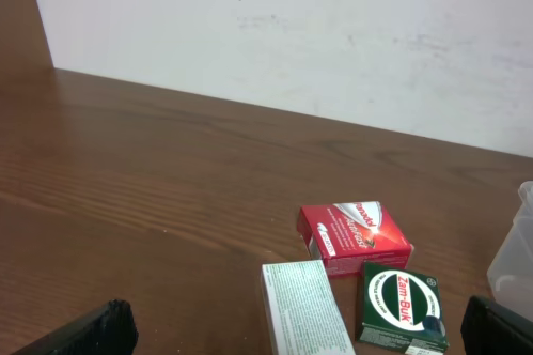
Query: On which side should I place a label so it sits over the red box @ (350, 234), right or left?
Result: right
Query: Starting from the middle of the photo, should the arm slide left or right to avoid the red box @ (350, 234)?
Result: left
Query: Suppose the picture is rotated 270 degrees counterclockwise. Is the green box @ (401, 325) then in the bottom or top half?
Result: bottom
